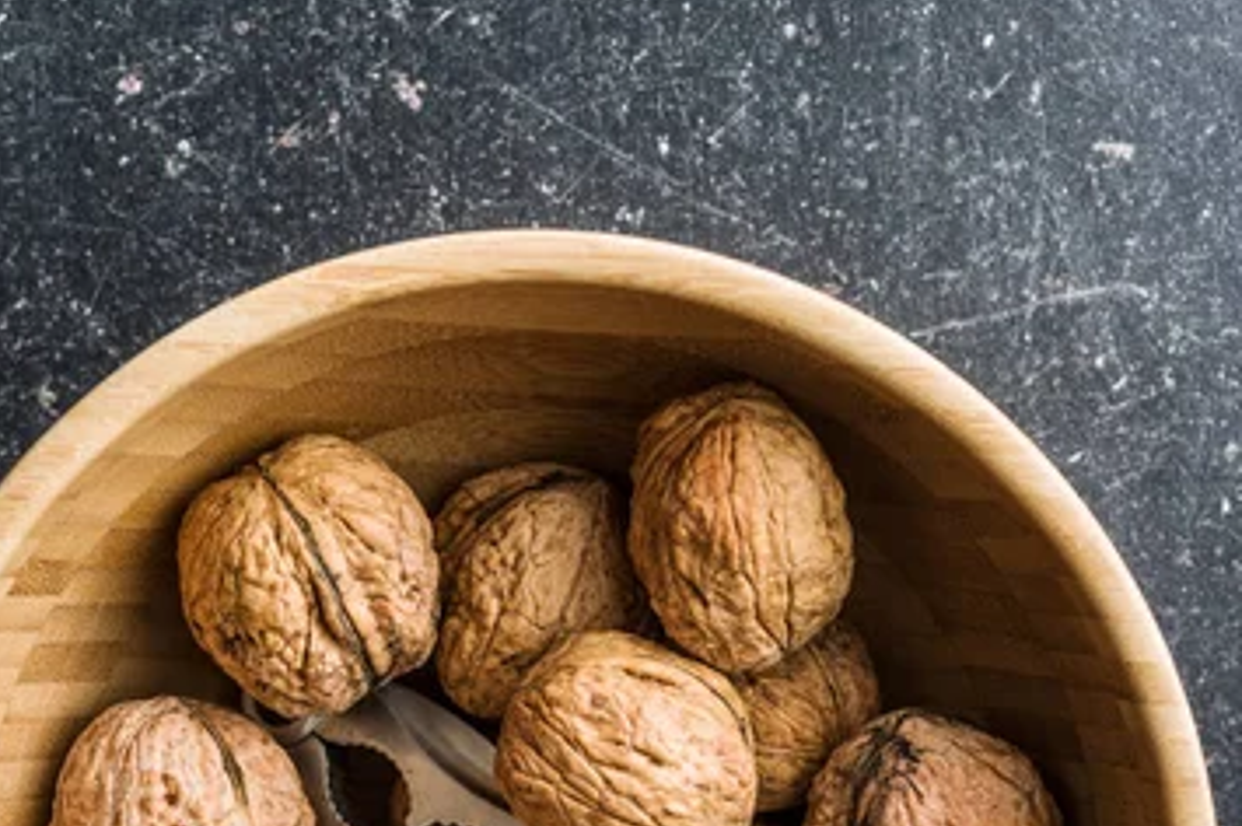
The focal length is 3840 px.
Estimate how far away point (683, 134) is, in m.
0.648
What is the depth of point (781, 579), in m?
0.596
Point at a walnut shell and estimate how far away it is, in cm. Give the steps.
Location: (739, 526)
Edges: (711, 390), (764, 666)
Size in pixels = sqrt((764 - 711)^2 + (666 - 390)^2) = 281 px
Actual size ≈ 4.4 cm
Depth = focal length * actual size / size in pixels = 3840 * 4.4 / 281 = 60.1 cm
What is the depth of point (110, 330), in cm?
64.3
